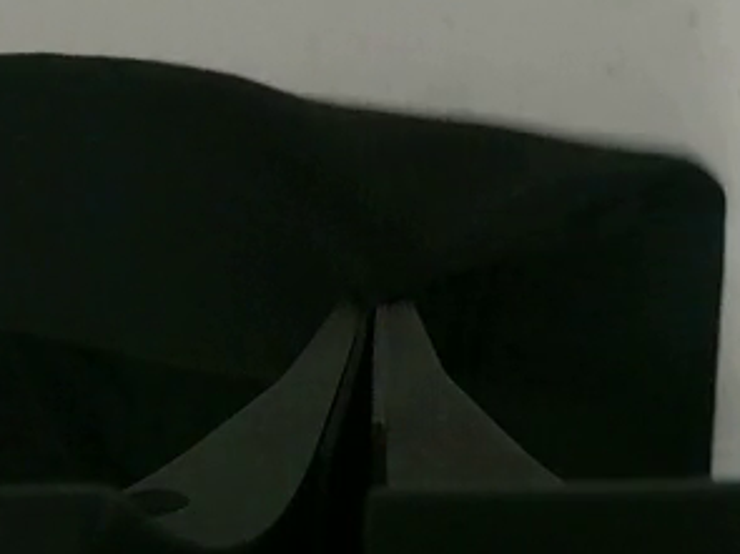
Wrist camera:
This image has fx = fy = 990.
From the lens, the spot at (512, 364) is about 27.0 centimeters away.
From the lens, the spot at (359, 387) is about 10.7 centimeters away.
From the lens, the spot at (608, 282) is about 25.4 centimeters away.
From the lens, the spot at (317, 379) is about 10.9 centimeters away.
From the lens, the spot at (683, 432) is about 24.9 centimeters away.
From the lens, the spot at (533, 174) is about 25.9 centimeters away.
